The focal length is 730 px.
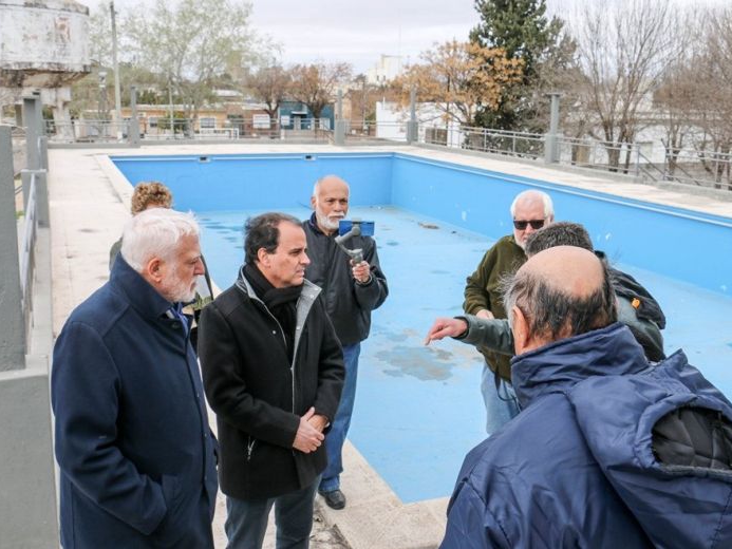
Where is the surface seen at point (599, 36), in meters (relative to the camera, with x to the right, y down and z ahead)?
(6.67, -6.81, 20.90)

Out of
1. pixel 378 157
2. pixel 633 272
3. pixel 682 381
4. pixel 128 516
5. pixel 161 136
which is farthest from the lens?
pixel 161 136

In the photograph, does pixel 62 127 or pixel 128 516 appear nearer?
pixel 128 516

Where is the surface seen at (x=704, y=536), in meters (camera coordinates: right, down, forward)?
(0.52, 0.41, 1.13)

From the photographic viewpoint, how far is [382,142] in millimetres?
24073

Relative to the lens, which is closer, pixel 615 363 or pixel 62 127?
pixel 615 363

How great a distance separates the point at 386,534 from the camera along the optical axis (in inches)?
117

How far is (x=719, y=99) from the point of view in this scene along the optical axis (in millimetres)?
16839

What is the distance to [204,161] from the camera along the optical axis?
55.5ft

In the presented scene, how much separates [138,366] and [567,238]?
125 cm

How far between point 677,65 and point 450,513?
20502 millimetres

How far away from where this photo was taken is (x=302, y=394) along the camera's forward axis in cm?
246

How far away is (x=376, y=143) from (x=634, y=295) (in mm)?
21609

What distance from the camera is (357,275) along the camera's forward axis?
3217 millimetres

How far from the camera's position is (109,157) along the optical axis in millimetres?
16760

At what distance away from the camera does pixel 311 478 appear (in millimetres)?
2450

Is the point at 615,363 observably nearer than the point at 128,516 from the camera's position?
Yes

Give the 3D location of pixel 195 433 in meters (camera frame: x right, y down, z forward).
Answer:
(-0.46, 0.43, 2.01)

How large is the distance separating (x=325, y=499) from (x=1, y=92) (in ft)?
74.9

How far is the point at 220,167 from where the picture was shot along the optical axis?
55.6 ft

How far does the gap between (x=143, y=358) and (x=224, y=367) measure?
1.50 feet

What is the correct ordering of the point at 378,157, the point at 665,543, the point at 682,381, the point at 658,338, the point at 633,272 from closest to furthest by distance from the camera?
1. the point at 665,543
2. the point at 682,381
3. the point at 658,338
4. the point at 633,272
5. the point at 378,157

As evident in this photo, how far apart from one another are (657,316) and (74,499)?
173cm
